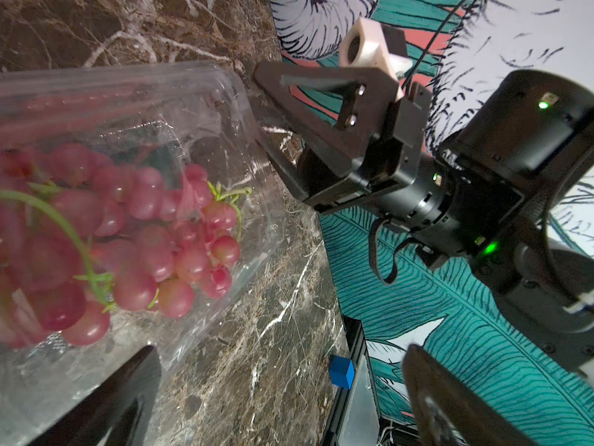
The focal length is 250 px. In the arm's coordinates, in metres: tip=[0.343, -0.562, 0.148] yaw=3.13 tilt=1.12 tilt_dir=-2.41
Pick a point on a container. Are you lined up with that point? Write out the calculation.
Container: pixel (3, 389)
Where the gripper would land, going straight down: (118, 321)
Error right in the image ≈ -0.049 m
Error up in the image ≈ -0.022 m
Image right, in the arm's axes = (cos(yaw), sin(yaw)) = (cos(3.13), sin(3.13)) = (-1.000, 0.012)
Image up, in the arm's axes = (-sin(yaw), cos(yaw)) = (-0.012, -1.000)
Move = error right * image right + error up * image up = -0.049 * (-1.000, 0.012) + (-0.022) * (-0.012, -1.000) = (0.049, 0.021) m
Goal = tip + move = (0.343, -0.562) + (0.049, 0.021) = (0.392, -0.541) m
Length of the move = sqrt(0.049^2 + 0.021^2) = 0.053 m
Lined up (within 0.02 m)? 0.053 >= 0.02, so no
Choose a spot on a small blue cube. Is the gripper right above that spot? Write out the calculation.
Small blue cube: pixel (342, 367)
Where the gripper would land, going straight down: (118, 321)
Error right in the image ≈ 0.344 m
Error up in the image ≈ -0.120 m
Image right, in the arm's axes = (cos(yaw), sin(yaw)) = (cos(3.13), sin(3.13)) = (-1.000, 0.012)
Image up, in the arm's axes = (-sin(yaw), cos(yaw)) = (-0.012, -1.000)
Move = error right * image right + error up * image up = 0.344 * (-1.000, 0.012) + (-0.120) * (-0.012, -1.000) = (-0.343, 0.124) m
Goal = tip + move = (0.343, -0.562) + (-0.343, 0.124) = (0.000, -0.438) m
Length of the move = sqrt((-0.343)^2 + 0.124^2) = 0.365 m
Lined up (within 0.02 m)? 0.365 >= 0.02, so no
